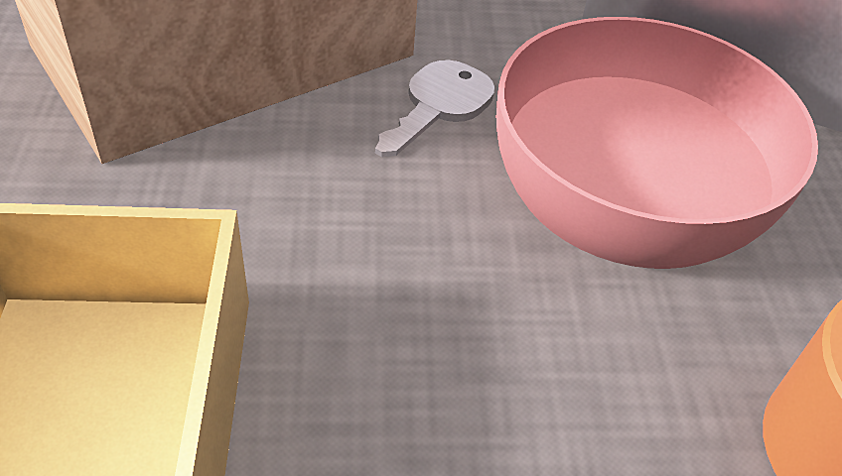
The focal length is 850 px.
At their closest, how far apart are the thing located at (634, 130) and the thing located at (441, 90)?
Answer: 0.010m.
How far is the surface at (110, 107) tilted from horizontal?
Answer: 90°.
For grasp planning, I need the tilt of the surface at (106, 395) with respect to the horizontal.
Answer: 0°.
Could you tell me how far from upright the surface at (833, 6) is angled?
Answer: 0°.
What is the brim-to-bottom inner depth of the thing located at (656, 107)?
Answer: 0.018m.
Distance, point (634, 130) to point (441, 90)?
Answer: 0.057m.
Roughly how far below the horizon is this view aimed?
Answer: 48°.
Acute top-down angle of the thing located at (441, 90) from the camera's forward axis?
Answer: 31°.
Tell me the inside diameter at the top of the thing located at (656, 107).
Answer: 0.079m.
